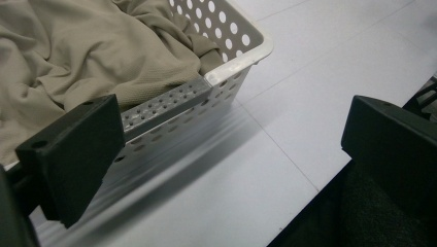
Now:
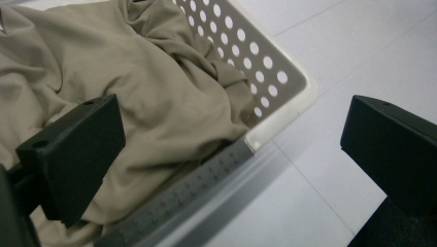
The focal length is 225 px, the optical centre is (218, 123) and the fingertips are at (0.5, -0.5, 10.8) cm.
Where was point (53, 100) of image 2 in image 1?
[41, 64]
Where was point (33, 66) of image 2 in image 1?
[24, 35]
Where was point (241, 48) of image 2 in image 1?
[212, 19]
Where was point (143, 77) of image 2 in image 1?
[124, 44]
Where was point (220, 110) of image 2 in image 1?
[188, 64]
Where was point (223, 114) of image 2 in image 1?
[191, 66]
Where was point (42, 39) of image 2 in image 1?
[34, 13]
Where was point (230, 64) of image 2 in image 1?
[204, 36]
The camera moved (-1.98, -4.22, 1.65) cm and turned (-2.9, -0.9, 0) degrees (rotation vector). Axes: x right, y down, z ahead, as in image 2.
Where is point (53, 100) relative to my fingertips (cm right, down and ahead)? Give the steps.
Same point in image 1: (41, 64)
Lens distortion: small
Corrected for the turn = (41, 64) rotated by (2.9, 0.9, 0) degrees = (44, 52)
Shift in y = 52 - 100 = -48 px
Pixels from centre = 52 - 123 = -71 px
Depth = (focal length · move down - pixels from centre · move ahead) / shift = (225 · (-4.22) - (-71) · 1.65) / (-48) = (-949.5 - (-117.15)) / (-48) = -832.35 / (-48) = 17.3 cm
Right of the camera ≈ -12.9 cm
Down from the camera ≈ -1.8 cm
From the fingertips = (right, down, depth) - fingertips = (-12.9, -1.8, 17.3) - (0.5, -0.5, 10.8) = (-13.4, -1.3, 6.5) cm
Is that point where the fingertips would close? no
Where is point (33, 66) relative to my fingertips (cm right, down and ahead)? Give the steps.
Same point in image 1: (24, 35)
Lens distortion: small
Corrected for the turn = (24, 35) rotated by (2.9, 0.9, 0) degrees = (26, 23)
Shift in y = 23 - 66 = -43 px
Pixels from centre = 23 - 123 = -100 px
Depth = (focal length · move down - pixels from centre · move ahead) / shift = (225 · (-4.22) - (-100) · 1.65) / (-43) = (-949.5 - (-165)) / (-43) = -784.5 / (-43) = 18.2 cm
Right of the camera ≈ -15.2 cm
Down from the camera ≈ -4.7 cm
From the fingertips = (right, down, depth) - fingertips = (-15.2, -4.7, 18.2) - (0.5, -0.5, 10.8) = (-15.7, -4.2, 7.4) cm
Is that point where the fingertips would close? no
